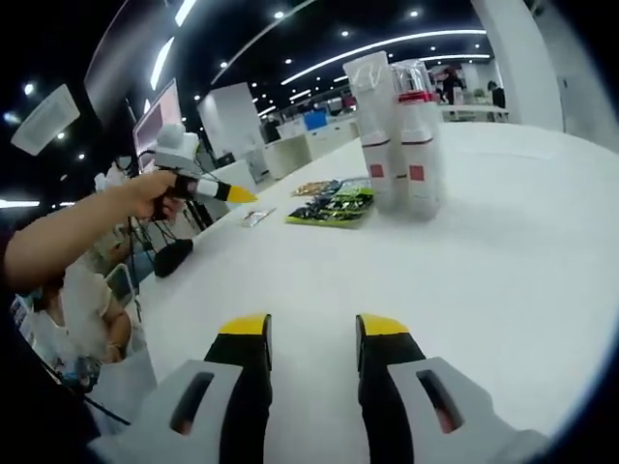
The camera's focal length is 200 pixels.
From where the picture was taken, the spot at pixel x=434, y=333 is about 98 mm away.
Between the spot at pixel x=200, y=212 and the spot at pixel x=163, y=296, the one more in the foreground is the spot at pixel x=163, y=296.
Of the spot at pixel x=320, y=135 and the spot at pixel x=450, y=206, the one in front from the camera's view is the spot at pixel x=450, y=206.
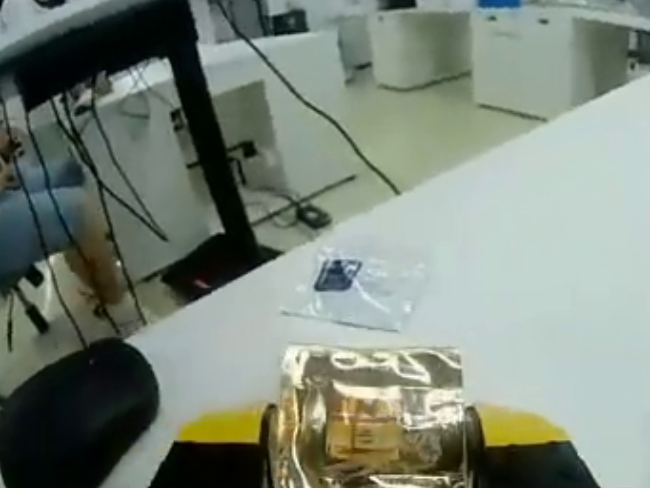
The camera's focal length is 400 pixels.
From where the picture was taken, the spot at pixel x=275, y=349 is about 181 mm away.
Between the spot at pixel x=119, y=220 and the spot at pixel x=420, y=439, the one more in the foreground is the spot at pixel x=420, y=439.
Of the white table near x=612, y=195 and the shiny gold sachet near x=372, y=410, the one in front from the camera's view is the shiny gold sachet.
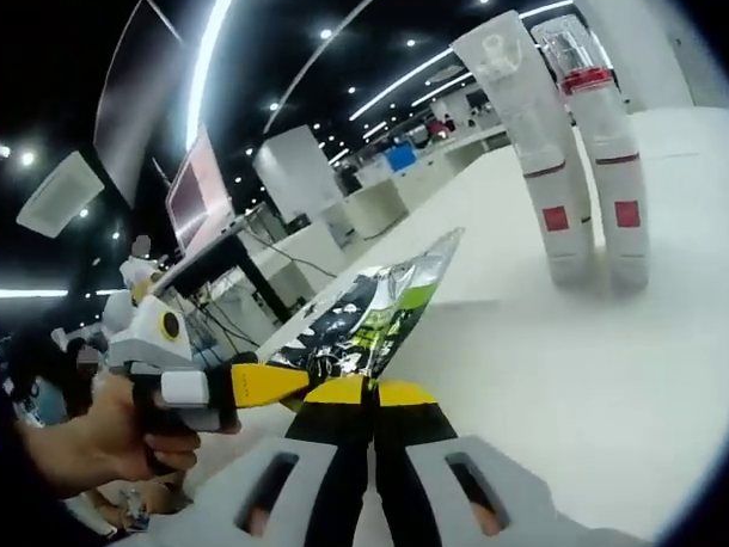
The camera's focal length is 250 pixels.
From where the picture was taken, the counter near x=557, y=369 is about 97 mm away.
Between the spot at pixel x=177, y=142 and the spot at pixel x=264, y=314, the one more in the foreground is the spot at pixel x=264, y=314.
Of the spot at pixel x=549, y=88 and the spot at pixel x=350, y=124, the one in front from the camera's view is the spot at pixel x=549, y=88.
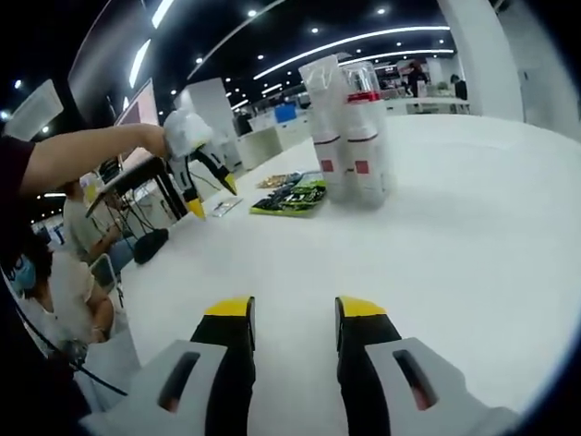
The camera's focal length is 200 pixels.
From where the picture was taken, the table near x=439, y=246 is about 137 mm away.
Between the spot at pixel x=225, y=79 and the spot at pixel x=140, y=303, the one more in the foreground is the spot at pixel x=140, y=303.
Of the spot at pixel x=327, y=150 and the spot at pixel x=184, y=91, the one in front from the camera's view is the spot at pixel x=327, y=150.
